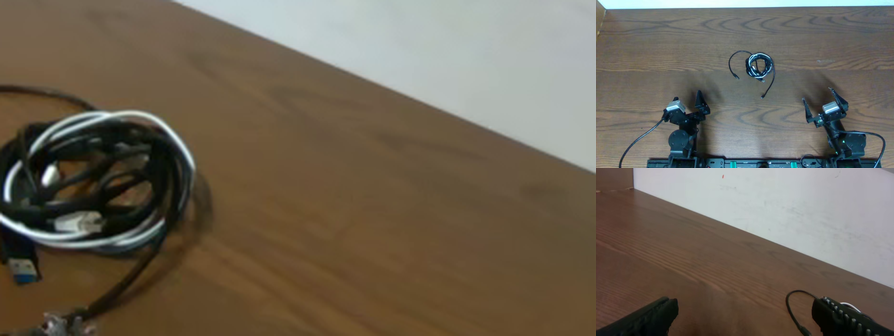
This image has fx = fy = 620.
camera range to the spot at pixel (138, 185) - 41 cm.
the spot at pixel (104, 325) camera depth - 31 cm.
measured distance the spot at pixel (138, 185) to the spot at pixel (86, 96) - 12 cm.
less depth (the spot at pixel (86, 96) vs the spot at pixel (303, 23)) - The spot at pixel (86, 96).
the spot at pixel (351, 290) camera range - 37 cm.
